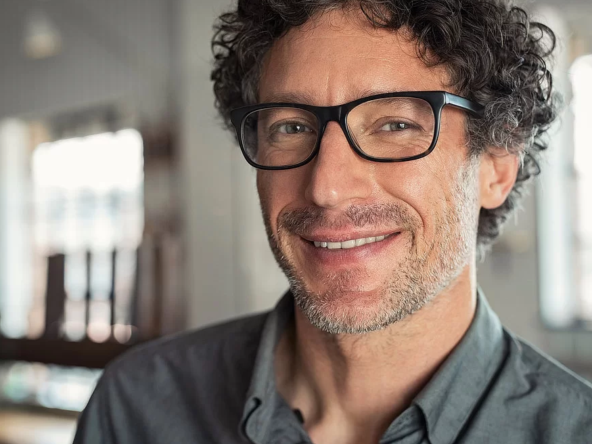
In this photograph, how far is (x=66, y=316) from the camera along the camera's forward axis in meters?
4.68

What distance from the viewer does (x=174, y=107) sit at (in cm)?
432

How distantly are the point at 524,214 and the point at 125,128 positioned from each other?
2.78 meters

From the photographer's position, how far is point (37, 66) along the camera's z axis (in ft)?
16.8

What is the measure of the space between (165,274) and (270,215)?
2.95 meters

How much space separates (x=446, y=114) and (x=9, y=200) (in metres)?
4.98

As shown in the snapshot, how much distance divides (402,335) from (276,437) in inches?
10.9

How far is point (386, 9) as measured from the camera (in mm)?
1155

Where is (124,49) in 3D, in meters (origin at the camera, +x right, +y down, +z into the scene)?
(-1.16, -1.17, 4.53)

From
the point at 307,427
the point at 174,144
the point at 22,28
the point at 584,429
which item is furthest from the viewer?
the point at 22,28

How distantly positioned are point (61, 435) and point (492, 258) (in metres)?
2.72

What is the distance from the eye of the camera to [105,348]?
342 cm

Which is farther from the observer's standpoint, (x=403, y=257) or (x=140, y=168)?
(x=140, y=168)

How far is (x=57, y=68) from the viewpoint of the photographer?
16.4 ft

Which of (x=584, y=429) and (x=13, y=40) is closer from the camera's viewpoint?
(x=584, y=429)

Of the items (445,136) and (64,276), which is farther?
(64,276)

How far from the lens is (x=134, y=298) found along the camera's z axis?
4167 mm

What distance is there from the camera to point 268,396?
1.18m

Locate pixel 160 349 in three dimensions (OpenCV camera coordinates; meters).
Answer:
(-0.29, 0.27, 1.44)

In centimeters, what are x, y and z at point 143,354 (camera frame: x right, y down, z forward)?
(-33, 28, 145)

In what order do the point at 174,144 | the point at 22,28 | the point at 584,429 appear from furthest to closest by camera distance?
the point at 22,28, the point at 174,144, the point at 584,429

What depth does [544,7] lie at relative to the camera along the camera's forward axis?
312cm

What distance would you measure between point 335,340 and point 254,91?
552 mm
